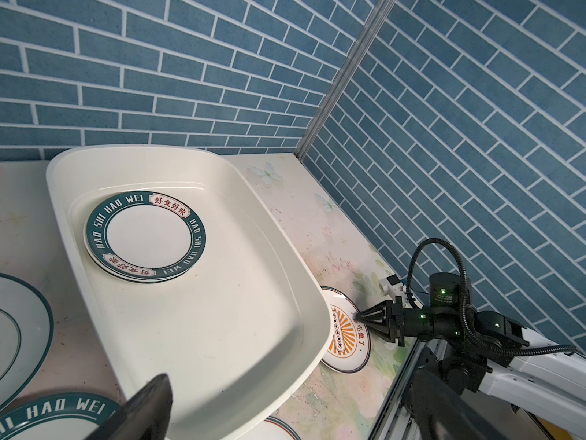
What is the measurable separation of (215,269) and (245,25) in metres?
0.480

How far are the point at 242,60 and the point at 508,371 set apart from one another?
800 mm

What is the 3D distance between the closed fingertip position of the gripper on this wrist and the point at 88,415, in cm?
33.0

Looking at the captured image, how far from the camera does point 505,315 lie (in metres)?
0.697

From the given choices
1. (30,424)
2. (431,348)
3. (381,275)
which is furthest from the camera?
(381,275)

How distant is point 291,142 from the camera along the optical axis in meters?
0.966

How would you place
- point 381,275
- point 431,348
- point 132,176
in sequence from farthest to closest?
point 381,275, point 431,348, point 132,176

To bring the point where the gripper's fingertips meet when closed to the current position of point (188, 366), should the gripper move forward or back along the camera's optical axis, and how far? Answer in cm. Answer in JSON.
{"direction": "forward", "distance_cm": 25.1}

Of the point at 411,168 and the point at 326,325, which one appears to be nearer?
the point at 326,325

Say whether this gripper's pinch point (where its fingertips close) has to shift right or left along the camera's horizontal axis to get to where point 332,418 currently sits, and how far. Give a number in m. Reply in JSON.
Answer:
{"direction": "right", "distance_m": 0.070}

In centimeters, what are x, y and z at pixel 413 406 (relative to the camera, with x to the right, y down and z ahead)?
(4.4, 6.3, 8.5)

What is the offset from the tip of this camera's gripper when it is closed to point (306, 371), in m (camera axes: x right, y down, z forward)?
(0.021, 0.152, 0.262)

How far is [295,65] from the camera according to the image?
2.343 ft

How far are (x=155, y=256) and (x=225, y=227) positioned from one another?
15.9 cm

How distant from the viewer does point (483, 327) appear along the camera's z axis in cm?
42.8

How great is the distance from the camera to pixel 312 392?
1.365ft

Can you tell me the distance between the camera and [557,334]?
2.076 ft

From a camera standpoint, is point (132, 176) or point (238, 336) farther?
point (132, 176)

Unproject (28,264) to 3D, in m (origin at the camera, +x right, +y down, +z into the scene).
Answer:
(-0.371, 0.058, 0.339)

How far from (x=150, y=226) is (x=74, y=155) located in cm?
14.7

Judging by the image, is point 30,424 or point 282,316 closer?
point 30,424

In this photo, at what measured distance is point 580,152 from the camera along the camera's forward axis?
0.571 m

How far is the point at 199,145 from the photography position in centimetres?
68.7

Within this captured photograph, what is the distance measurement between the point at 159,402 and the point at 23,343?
14.11 inches

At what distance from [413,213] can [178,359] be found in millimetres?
762

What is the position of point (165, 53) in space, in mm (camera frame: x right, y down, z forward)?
(-241, -291, 488)

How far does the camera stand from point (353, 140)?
904mm
